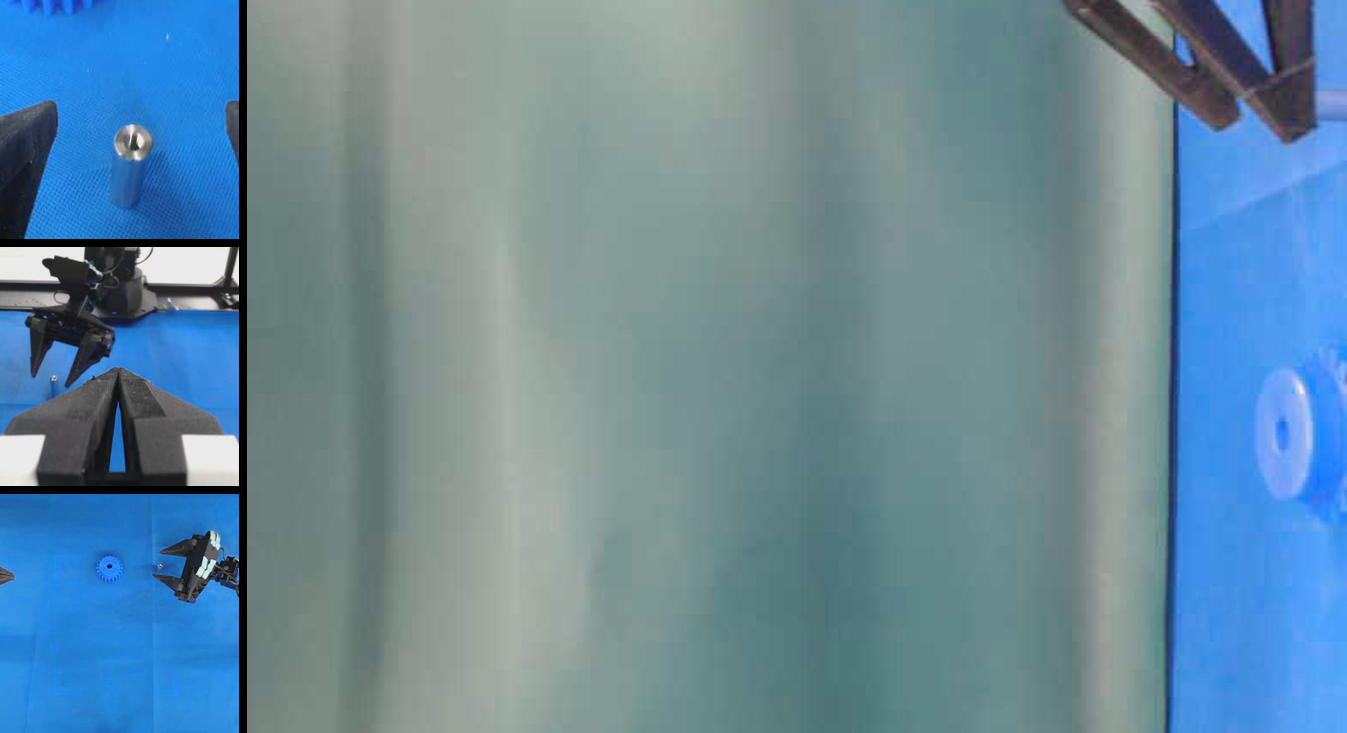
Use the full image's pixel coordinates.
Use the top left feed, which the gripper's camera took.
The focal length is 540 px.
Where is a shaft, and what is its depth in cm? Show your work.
Pixel: (129, 169)
Opposite edges: (112, 164), (144, 167)
Apparent size = √((144 − 112)² + (167 − 164)²) = 32 px
Real size ≈ 1.1 cm
Depth = focal length × real size ÷ apparent size = 540 × 1.1 ÷ 32 = 18.6 cm
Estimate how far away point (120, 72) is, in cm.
23.0
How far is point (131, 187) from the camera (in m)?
0.18
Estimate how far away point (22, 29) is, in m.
0.24
